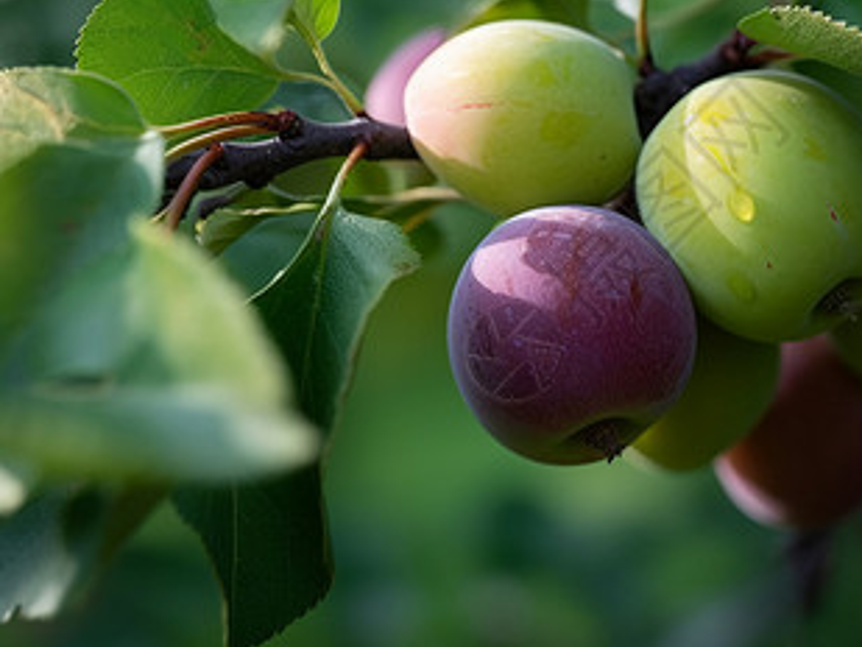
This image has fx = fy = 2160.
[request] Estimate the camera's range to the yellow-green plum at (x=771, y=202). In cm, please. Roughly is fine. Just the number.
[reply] 35
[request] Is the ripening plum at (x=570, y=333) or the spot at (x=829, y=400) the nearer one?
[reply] ripening plum at (x=570, y=333)
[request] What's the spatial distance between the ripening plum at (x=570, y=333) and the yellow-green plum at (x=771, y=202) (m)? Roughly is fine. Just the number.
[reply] 0.04
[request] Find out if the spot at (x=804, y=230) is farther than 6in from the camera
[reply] yes
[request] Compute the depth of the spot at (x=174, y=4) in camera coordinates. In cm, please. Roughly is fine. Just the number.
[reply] 37
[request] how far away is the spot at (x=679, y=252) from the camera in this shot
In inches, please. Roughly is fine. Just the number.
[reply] 14
